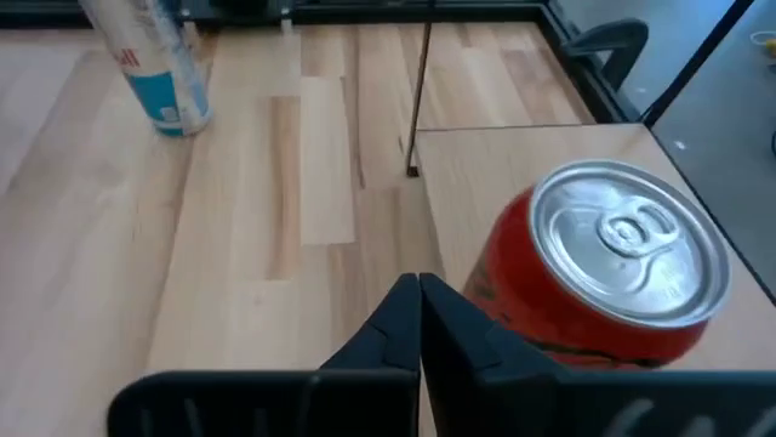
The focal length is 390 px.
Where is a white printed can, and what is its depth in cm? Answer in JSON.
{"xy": [136, 26], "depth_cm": 27.0}
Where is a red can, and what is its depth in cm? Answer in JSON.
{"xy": [599, 277], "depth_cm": 10.2}
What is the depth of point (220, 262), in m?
0.28
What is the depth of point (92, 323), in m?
0.25
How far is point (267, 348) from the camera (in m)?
0.25
